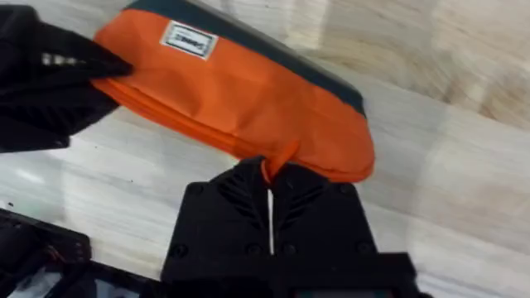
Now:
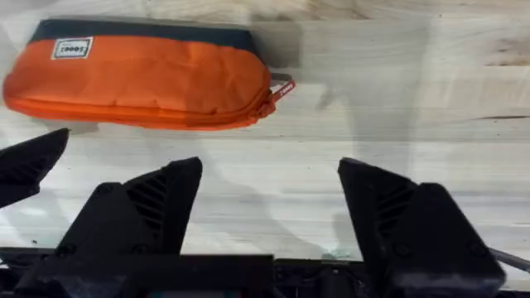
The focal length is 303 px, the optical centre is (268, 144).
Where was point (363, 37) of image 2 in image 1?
[475, 135]
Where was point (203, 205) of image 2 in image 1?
hidden
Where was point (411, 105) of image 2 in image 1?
[482, 207]
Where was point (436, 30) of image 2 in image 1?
out of view
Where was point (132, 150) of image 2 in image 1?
[177, 152]
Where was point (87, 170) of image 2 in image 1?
[114, 155]
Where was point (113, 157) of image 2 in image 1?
[152, 153]
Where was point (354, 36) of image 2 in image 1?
[467, 130]
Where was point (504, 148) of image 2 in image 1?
out of view
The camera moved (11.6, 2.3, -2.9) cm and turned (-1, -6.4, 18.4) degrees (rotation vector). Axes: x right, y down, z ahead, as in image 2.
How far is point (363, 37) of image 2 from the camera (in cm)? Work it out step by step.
In image 1: (475, 135)
Lens distortion: small
Corrected for the turn = (475, 135) rotated by (1, 6.4, -18.4) degrees = (513, 52)
Shift in x = 513 − 363 = 150 px
Pixels from centre = 513 − 268 = 245 px
Depth = (focal length × move right − pixels from centre × move ahead) / shift = (303 × 11.6 − 245 × (-2.9)) / 150 = (3514.8 − (-710.5)) / 150 = 4225.3 / 150 = 28.2 cm
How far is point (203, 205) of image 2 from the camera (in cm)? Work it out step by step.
In image 1: hidden, so can't triangulate
Depth ≈ 44.3 cm
